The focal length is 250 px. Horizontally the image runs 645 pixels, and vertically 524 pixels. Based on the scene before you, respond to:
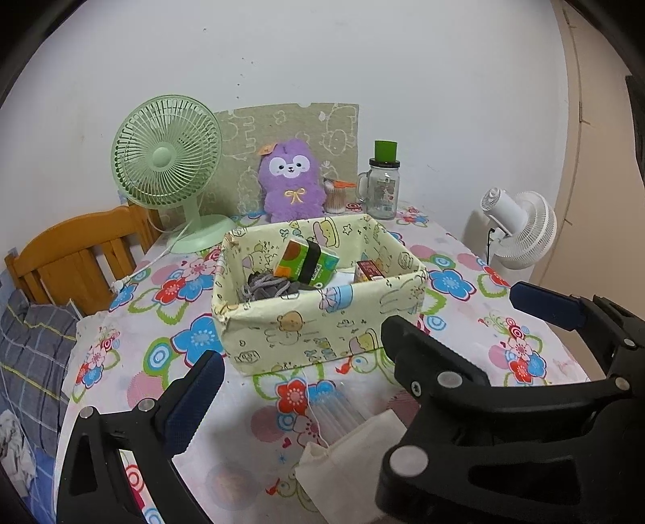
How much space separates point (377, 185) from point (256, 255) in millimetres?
350

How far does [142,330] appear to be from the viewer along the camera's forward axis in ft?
0.925

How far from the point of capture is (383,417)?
0.518 ft

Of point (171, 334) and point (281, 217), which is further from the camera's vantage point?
point (281, 217)

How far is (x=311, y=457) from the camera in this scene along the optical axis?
148mm

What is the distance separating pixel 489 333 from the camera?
0.272 m

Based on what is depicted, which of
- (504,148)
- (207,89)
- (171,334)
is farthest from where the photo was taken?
(504,148)

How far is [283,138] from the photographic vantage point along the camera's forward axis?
0.538 metres

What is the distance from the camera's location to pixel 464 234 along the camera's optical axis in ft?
2.707

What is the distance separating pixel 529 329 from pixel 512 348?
6.5 cm

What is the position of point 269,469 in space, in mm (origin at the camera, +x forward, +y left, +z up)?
(161, 47, -157)

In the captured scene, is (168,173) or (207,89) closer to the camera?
(168,173)

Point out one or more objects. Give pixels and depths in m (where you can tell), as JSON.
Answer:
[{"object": "cotton-swab tub", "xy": [335, 197], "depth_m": 0.578}, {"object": "white cloth pouch", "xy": [354, 455], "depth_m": 0.140}, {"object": "purple plush", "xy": [292, 181], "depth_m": 0.500}, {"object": "green lid", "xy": [385, 151], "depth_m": 0.484}, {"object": "clear packet", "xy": [338, 407]}, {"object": "yellow cartoon-print fabric basket", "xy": [322, 334], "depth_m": 0.217}]

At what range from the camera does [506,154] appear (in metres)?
0.658

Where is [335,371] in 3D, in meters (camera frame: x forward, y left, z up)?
(0.245, -0.011, -0.092)

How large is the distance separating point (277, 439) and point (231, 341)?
0.097m

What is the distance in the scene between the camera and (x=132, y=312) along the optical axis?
0.312 m

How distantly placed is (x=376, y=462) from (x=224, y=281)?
0.200 meters
